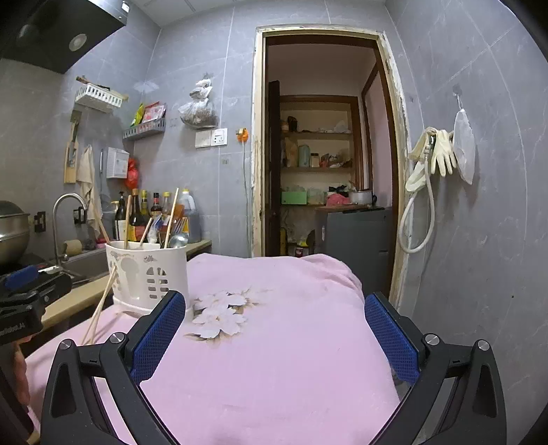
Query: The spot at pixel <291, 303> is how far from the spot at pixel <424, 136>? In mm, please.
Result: 854 millimetres.
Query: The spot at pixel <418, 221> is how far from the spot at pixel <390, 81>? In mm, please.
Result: 749 millimetres.
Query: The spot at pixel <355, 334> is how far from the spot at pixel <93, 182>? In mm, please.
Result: 1112 millimetres.
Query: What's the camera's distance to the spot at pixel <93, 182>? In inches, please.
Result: 28.4 inches.
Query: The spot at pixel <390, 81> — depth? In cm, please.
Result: 83.5 centimetres.
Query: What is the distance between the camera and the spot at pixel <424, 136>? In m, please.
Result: 0.693 metres.
